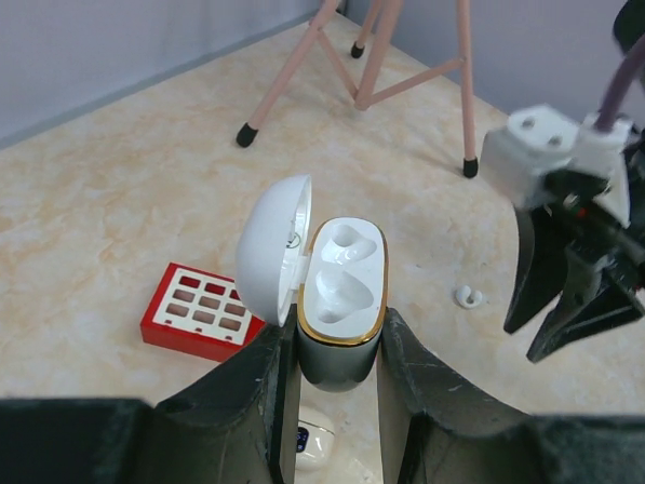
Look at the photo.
Guess the length of the white lid located at <270, 261>.
0.036 metres.
So which is further, the red block located at <197, 321> or the white lid located at <270, 261>?
The red block.
What's the distance between the white lid located at <270, 261> and the red block located at <197, 321>?
0.290 metres.
How far into the scene is the white charging case located at <331, 272>, counting from the camera?
0.127 metres.
